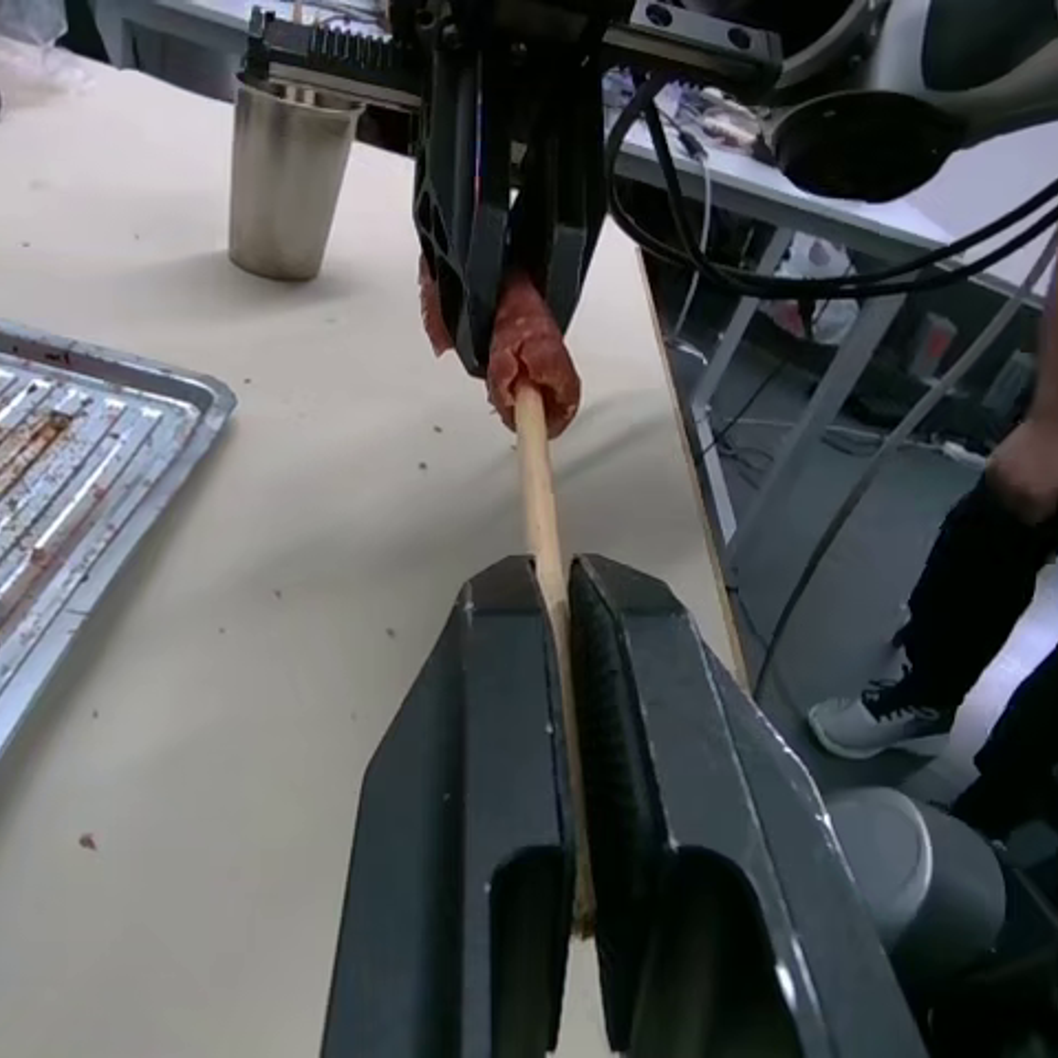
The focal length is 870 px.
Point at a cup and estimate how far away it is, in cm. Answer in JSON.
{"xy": [294, 137], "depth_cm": 39.1}
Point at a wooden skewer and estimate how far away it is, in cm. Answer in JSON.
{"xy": [532, 439], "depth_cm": 12.9}
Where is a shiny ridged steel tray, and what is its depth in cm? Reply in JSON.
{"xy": [58, 441], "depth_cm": 27.4}
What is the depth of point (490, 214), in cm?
15.9
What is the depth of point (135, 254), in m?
0.41
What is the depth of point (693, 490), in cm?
37.7
